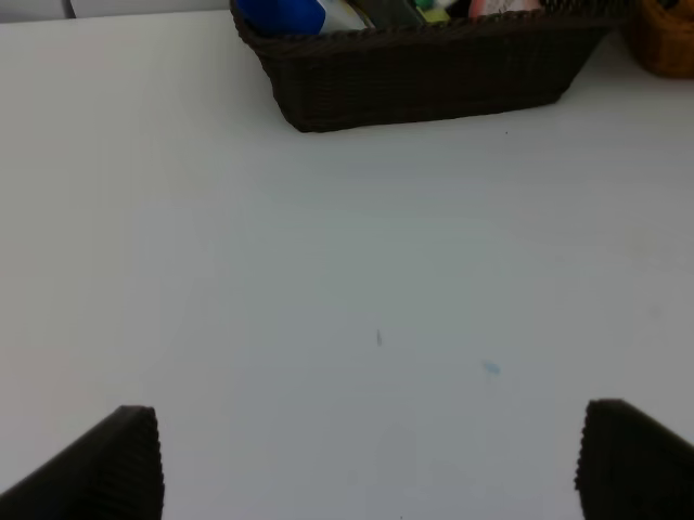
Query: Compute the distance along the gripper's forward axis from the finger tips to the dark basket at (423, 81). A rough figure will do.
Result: Still 42 cm.
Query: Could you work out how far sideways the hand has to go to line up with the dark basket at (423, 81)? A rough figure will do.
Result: Estimate: 5 cm to the right.
